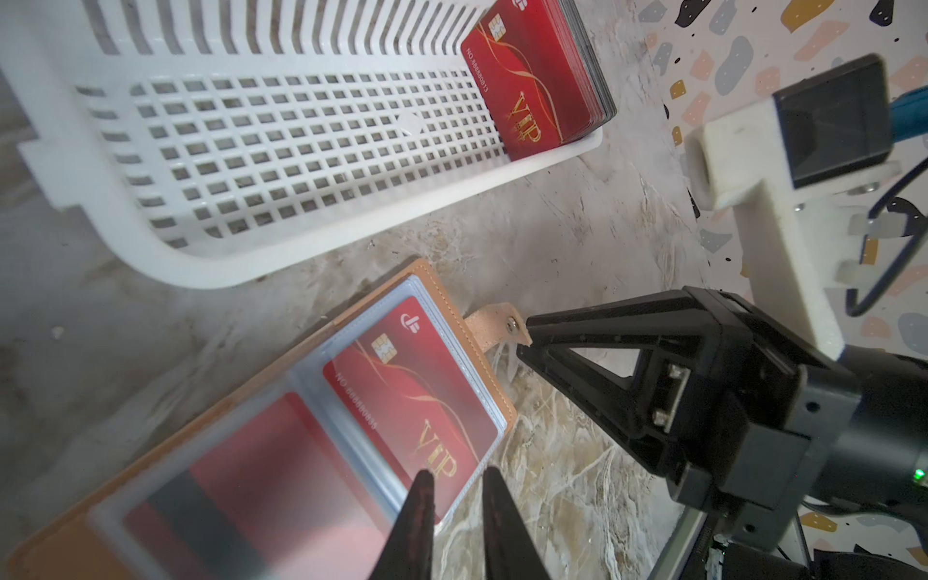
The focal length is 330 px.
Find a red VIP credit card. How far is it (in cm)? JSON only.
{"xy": [398, 379], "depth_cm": 14.5}
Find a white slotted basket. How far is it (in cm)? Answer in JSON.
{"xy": [249, 131], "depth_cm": 13.1}
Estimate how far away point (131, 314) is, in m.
0.105
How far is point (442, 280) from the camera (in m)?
0.180
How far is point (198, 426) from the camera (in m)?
0.110
